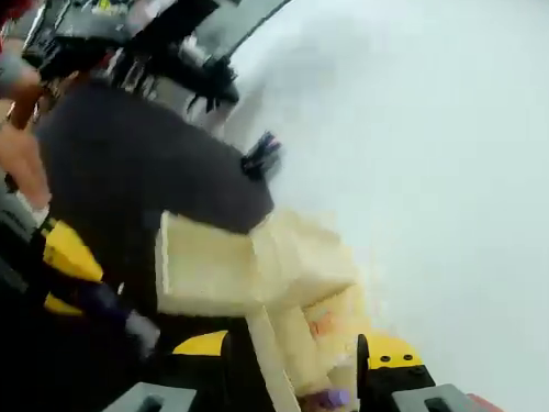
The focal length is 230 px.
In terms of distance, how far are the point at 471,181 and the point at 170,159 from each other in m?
0.653

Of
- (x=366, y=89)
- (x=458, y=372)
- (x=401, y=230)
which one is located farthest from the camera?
(x=366, y=89)

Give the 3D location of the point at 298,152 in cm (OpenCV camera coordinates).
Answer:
(7.4, -17.5, 74.1)

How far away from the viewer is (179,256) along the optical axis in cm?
30.2

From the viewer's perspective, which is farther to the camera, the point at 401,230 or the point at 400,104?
the point at 400,104

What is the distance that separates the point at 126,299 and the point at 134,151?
1.054 ft

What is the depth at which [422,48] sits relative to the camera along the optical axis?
0.501 metres

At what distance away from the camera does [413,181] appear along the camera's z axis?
433mm

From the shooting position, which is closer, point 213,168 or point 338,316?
point 338,316

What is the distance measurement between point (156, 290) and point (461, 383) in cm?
53.3

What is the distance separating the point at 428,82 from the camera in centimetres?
46.2

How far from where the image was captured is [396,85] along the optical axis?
537mm

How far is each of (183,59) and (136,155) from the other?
38.70 inches

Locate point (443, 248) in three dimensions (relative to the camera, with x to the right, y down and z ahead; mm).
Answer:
(311, 74, 344)

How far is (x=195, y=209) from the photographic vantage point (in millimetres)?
470

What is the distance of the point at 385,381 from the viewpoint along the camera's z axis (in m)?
0.058

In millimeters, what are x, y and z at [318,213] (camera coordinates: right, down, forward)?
(115, 19, 599)

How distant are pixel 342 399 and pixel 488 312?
0.287m

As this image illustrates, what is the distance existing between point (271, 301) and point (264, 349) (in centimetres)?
8.1

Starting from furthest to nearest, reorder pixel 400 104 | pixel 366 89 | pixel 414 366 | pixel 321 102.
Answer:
1. pixel 321 102
2. pixel 366 89
3. pixel 400 104
4. pixel 414 366

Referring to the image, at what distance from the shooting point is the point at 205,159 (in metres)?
0.623

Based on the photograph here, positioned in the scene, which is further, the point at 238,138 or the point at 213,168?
the point at 238,138

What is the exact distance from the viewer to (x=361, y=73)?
0.652m
